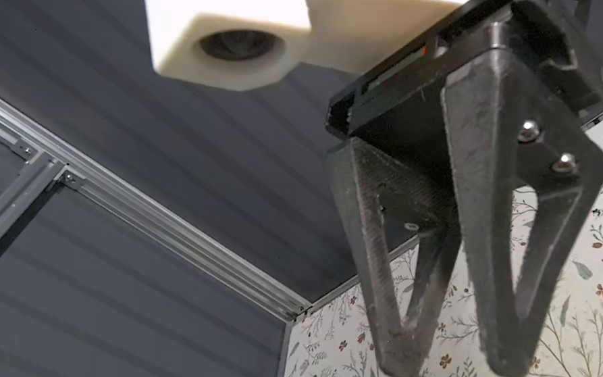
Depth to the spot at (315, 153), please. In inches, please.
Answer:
Maybe 28.7 inches.
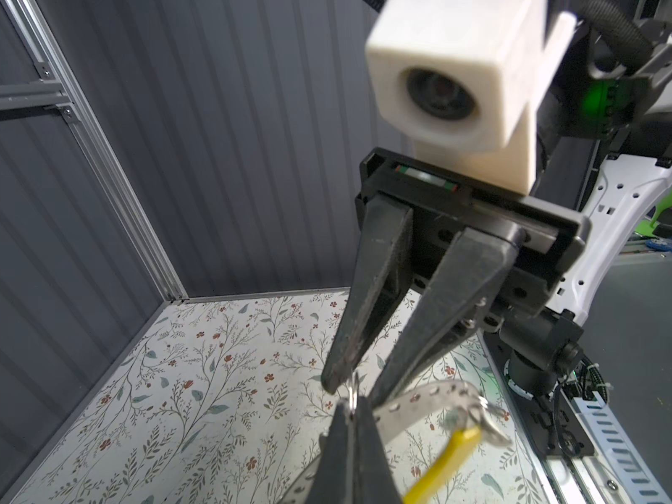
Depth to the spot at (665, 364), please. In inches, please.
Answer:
Maybe 16.2 inches.
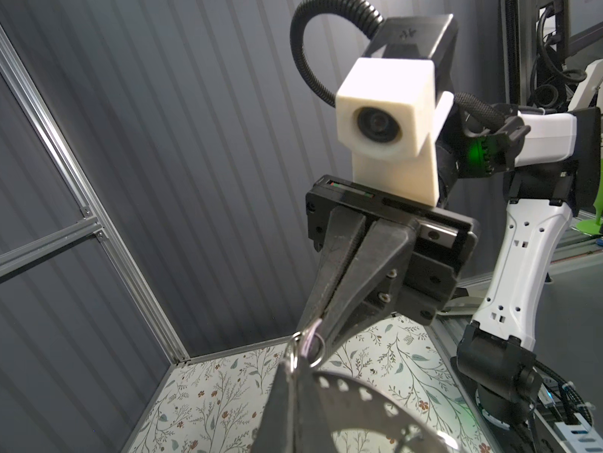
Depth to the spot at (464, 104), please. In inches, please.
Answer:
Maybe 8.4 inches.
